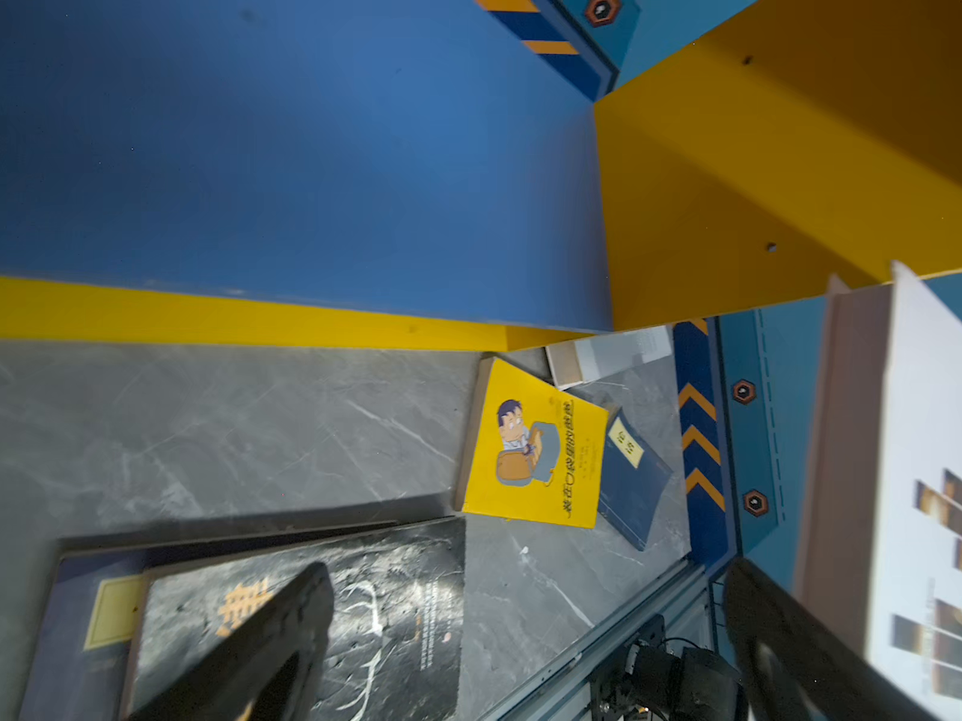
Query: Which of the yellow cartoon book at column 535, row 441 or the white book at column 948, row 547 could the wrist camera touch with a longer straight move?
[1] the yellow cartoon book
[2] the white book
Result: [1]
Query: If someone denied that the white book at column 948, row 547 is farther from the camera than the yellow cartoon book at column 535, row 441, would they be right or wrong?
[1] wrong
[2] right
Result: [2]
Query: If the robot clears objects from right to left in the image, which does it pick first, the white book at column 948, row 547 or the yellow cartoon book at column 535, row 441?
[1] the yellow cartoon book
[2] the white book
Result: [2]
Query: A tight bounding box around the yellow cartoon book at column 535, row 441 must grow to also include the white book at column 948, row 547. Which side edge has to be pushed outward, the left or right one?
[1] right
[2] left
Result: [1]
